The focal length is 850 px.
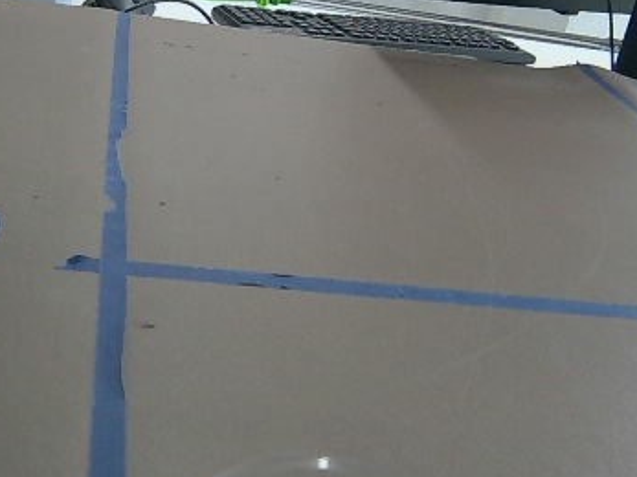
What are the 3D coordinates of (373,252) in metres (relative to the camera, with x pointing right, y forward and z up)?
(0.023, 0.376, -0.006)

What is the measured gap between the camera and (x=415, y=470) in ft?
0.84

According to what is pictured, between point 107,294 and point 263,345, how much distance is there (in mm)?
59

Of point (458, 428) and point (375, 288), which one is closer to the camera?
point (458, 428)

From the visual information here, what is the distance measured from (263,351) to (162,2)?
96.6 cm

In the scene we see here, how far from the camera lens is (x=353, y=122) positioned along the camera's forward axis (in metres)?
0.53

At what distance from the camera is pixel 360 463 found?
0.25 meters

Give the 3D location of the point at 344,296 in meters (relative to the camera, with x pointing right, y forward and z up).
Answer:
(0.010, 0.338, -0.022)

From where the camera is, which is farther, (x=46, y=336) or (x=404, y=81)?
(x=404, y=81)

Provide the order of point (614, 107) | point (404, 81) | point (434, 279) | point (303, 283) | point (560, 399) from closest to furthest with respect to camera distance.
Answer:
point (560, 399) < point (303, 283) < point (434, 279) < point (404, 81) < point (614, 107)

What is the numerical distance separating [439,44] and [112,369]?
979mm

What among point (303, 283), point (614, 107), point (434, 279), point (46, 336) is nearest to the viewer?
point (46, 336)

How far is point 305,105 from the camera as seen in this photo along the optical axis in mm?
540

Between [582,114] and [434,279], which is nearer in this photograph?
[434,279]

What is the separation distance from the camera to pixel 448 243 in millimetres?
402

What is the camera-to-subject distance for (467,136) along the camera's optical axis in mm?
549

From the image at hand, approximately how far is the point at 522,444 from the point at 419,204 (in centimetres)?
17.5

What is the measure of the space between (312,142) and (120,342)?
9.22 inches

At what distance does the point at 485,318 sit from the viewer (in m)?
0.35

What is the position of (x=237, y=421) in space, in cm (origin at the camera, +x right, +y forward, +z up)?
(-2.4, 25.7, -5.4)

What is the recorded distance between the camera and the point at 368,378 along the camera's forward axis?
292mm

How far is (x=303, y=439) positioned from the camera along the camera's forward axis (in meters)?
0.26
